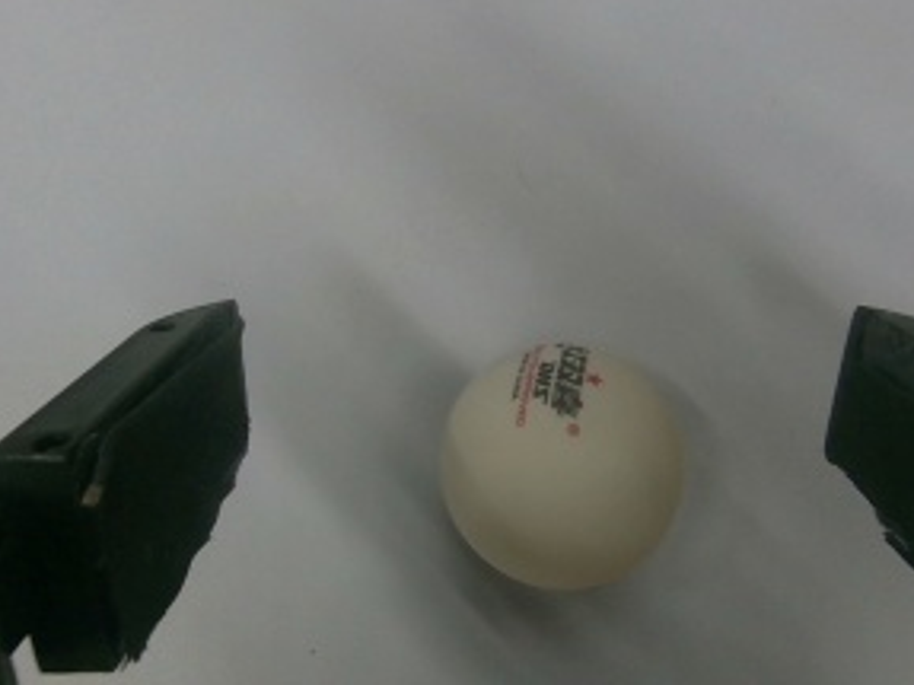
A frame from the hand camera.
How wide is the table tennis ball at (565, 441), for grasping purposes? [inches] My estimate is 1.5in.
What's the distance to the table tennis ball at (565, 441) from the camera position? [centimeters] It's about 10.1cm away.
